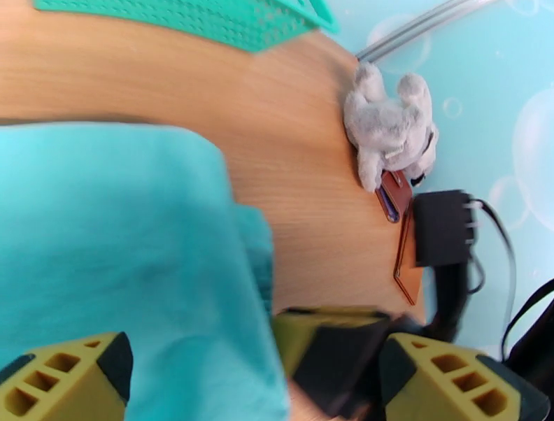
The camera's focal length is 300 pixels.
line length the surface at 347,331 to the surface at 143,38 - 29 centimetres
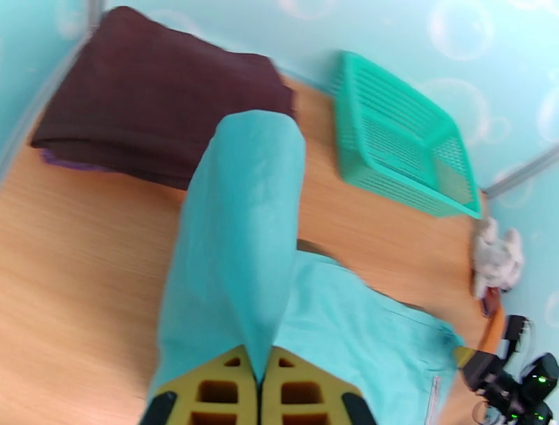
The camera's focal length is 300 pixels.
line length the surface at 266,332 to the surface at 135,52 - 42 centimetres
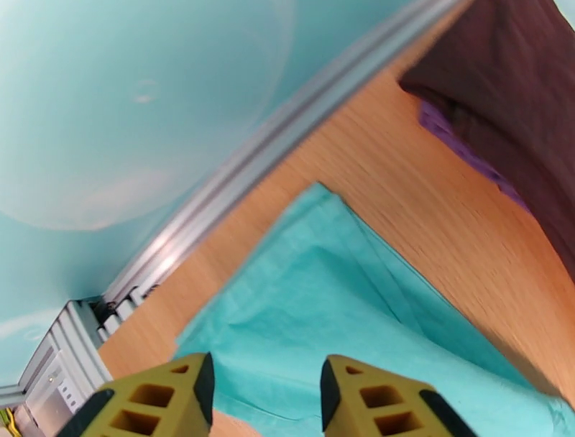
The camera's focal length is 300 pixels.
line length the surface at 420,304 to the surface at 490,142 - 13 centimetres
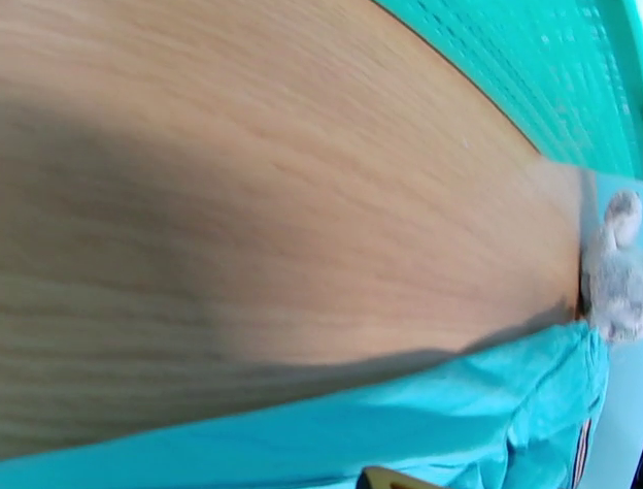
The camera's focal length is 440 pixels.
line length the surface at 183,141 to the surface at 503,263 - 20 centimetres
